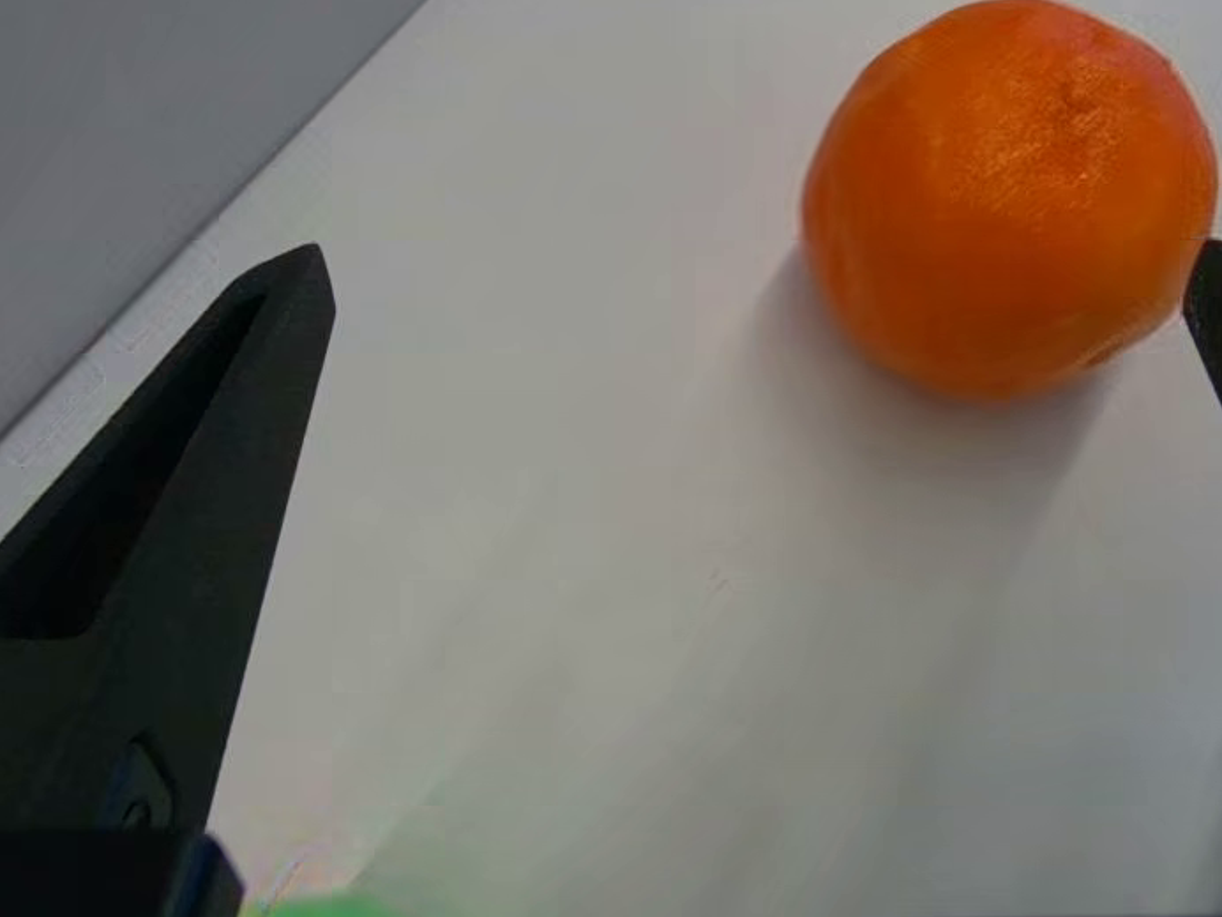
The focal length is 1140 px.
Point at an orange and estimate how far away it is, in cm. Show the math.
Position in the image: (1009, 193)
Edge pixels: (825, 307), (1187, 90)
Apparent span = √((1187 - 825)² + (307 - 90)²) = 422 px
Real span ≈ 7.6 cm
Distance from the camera = focal length × real span / apparent span = 1140 × 7.6 / 422 = 20.5 cm
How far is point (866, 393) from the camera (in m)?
0.251
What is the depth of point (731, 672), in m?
0.226
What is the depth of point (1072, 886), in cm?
21.0
